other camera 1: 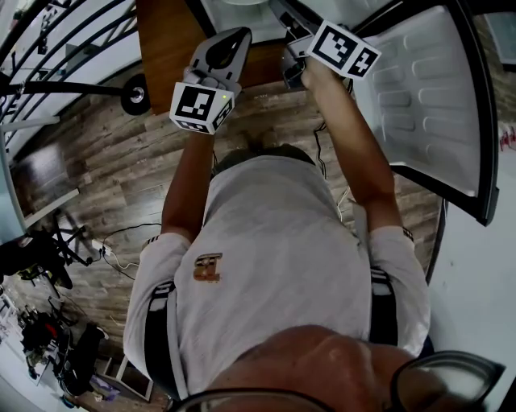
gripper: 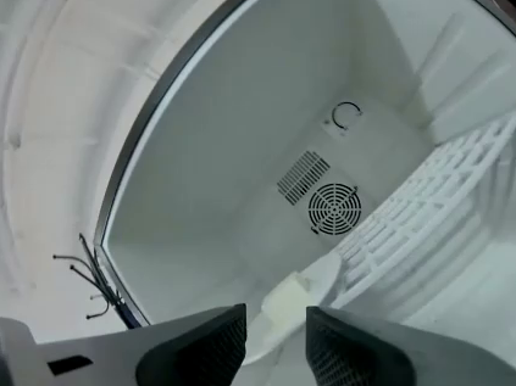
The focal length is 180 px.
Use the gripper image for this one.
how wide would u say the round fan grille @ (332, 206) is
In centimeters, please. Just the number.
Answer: 8.8
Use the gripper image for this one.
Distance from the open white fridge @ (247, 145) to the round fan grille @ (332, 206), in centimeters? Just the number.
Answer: 16.4
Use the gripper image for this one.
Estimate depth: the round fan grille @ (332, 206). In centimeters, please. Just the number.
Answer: 29.4
